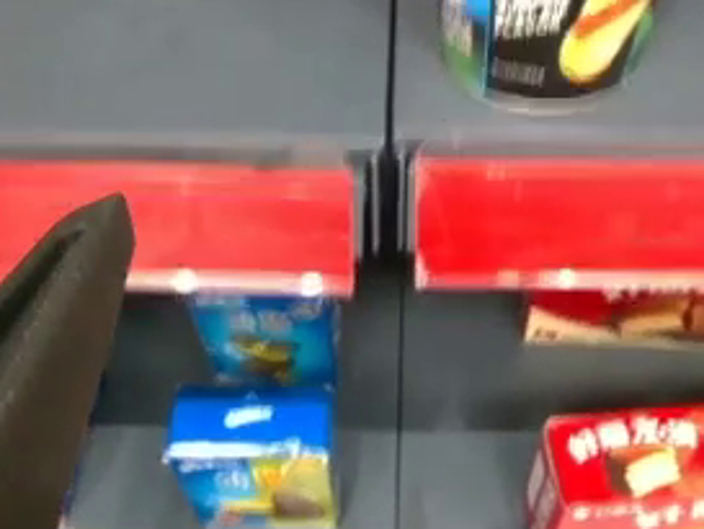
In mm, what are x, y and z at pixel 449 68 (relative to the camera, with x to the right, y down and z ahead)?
(31, -63, 266)

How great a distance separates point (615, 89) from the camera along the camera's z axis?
0.833ft

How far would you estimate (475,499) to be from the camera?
59.3 cm

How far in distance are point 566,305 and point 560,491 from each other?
0.579ft

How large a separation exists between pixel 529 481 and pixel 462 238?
15.38 inches

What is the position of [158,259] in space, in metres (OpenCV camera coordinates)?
(-0.061, -0.002, 0.269)

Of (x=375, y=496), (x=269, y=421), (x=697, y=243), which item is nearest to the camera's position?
(x=697, y=243)

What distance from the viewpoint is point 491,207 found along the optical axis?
0.25 m

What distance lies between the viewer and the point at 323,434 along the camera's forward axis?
1.633ft

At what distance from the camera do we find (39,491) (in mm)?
93

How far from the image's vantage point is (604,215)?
9.75 inches

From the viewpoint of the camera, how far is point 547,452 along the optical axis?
509mm

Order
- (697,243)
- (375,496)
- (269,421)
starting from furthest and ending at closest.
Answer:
(375,496) → (269,421) → (697,243)

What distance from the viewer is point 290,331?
58.3 centimetres

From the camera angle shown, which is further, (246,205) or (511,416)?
(511,416)

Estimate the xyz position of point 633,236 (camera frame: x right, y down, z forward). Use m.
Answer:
(0.085, -0.008, 0.249)

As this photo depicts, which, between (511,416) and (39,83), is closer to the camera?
(39,83)

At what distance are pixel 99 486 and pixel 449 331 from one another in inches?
11.28

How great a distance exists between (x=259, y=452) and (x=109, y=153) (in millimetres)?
276

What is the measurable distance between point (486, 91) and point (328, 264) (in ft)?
0.24

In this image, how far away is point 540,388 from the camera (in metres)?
0.64
